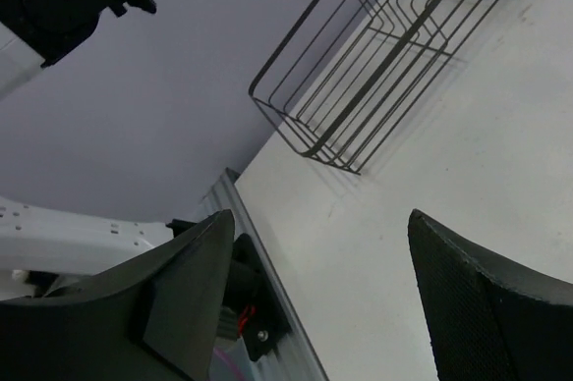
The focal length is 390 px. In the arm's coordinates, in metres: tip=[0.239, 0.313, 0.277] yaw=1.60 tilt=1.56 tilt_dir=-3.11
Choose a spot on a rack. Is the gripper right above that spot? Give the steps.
Rack: pixel (392, 53)
Where the gripper would land: (537, 345)
Offset right in the picture ≈ -0.024 m
Offset up in the picture ≈ 0.291 m
Picture right, in the arm's axes = (cos(yaw), sin(yaw)) = (cos(1.60), sin(1.60)) = (-0.029, 1.000)
Picture up, in the arm's axes = (-sin(yaw), cos(yaw)) = (-1.000, -0.029)
Move = offset right × picture right + offset up × picture up = -0.024 × (-0.029, 1.000) + 0.291 × (-1.000, -0.029) = (-0.290, -0.032) m
Target = tip + move = (0.239, 0.313) + (-0.290, -0.032) = (-0.051, 0.281) m
Length of the move = √((-0.290)² + (-0.032)²) = 0.292 m
Lined up (within 0.02 m)? 0.292 ≥ 0.02, so no
